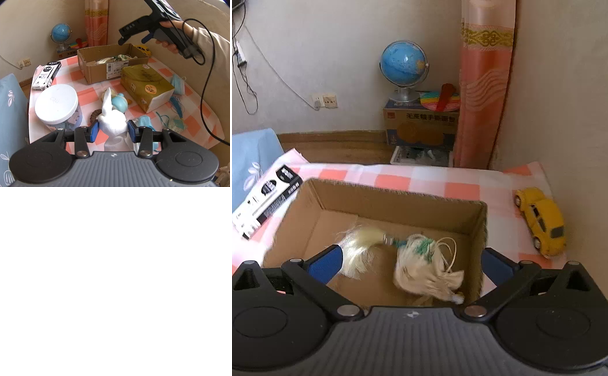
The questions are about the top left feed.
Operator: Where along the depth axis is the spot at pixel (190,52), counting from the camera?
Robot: Looks like 16.9 centimetres.
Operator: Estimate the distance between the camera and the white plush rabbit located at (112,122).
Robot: It's about 13.2 centimetres away.
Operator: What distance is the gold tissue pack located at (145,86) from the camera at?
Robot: It's about 24.8 centimetres away.
